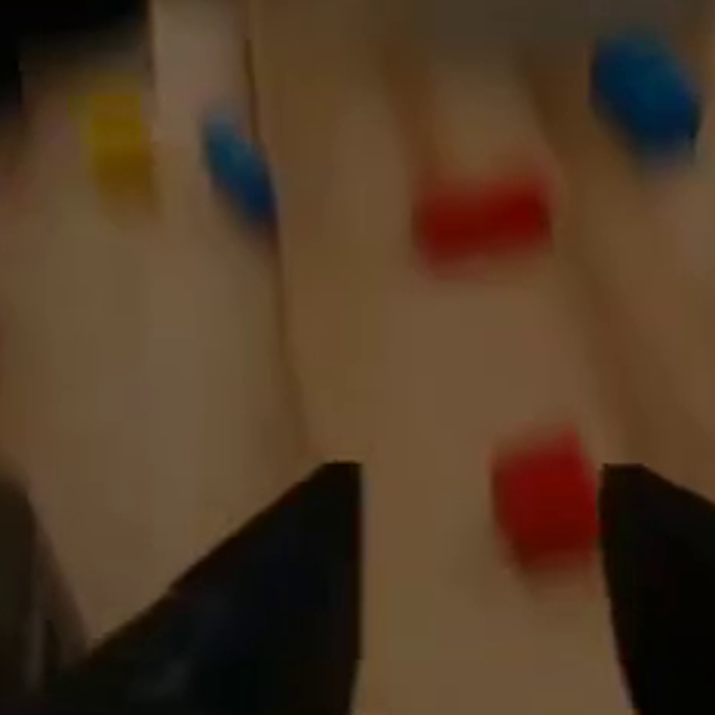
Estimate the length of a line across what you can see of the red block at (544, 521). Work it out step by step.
Actual size: about 4.5 cm
Endpoints: (539, 435), (548, 570)
Apparent size = sqrt((548 - 539)^2 + (570 - 435)^2) = 135 px
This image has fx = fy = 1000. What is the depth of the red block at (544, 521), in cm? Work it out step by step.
Depth = focal length * actual size / apparent size = 1000 * 4.5 / 135 = 33.3 cm
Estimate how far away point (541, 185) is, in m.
0.45
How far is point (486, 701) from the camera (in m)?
0.30
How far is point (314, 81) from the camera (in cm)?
52.8
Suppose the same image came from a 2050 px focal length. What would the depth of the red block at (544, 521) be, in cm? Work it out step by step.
Depth = focal length * actual size / apparent size = 2050 * 4.5 / 135 = 68.3 cm
